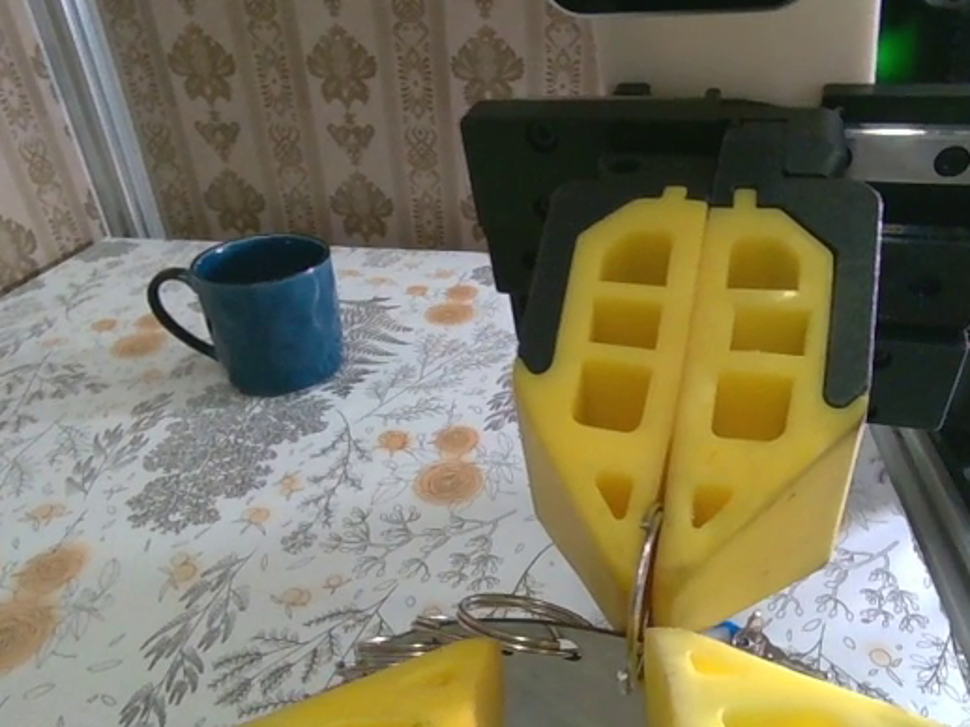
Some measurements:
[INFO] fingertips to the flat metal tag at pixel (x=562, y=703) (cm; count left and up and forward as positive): +0.1, -1.4, +0.7
